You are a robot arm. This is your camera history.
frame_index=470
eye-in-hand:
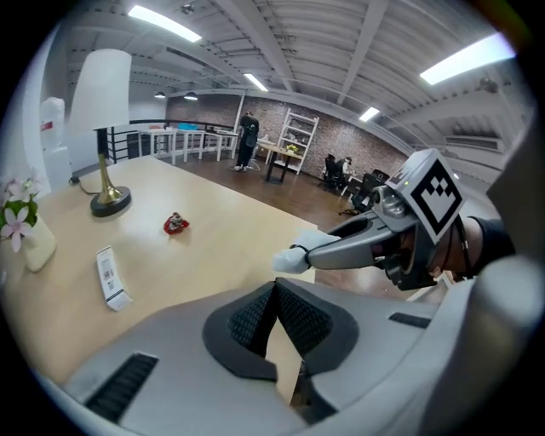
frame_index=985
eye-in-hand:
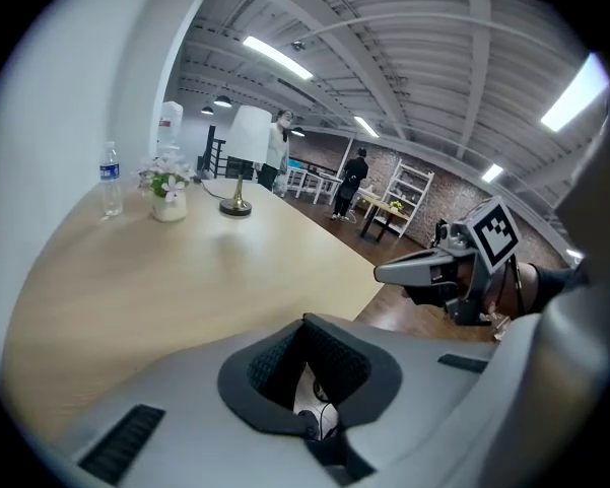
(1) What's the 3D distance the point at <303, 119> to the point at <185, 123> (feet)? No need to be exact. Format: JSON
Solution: {"result_ft": 14}
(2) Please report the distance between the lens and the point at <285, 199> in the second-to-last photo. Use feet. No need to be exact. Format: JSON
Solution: {"result_ft": 8}
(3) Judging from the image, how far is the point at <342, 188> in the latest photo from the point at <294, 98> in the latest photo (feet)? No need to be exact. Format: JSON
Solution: {"result_ft": 12}
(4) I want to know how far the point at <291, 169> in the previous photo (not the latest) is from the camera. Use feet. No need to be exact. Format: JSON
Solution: {"result_ft": 14}
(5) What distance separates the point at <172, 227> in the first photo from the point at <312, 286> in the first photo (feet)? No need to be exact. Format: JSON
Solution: {"result_ft": 1}
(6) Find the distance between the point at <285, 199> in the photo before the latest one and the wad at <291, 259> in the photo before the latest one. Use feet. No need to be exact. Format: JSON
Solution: {"result_ft": 7}
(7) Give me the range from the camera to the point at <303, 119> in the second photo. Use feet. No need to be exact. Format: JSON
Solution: {"result_ft": 16}
